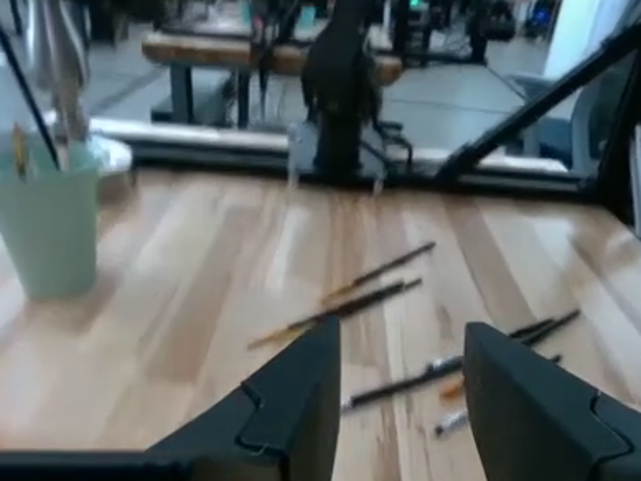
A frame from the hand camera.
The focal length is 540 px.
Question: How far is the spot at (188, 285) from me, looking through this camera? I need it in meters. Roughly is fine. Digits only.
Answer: 0.47

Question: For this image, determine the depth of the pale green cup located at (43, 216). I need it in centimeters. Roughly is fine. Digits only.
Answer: 40

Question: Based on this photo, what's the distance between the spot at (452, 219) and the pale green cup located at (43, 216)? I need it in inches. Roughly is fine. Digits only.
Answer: 17

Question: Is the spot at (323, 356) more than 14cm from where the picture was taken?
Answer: No

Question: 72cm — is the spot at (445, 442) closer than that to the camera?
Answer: Yes

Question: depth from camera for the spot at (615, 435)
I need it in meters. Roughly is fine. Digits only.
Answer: 0.06

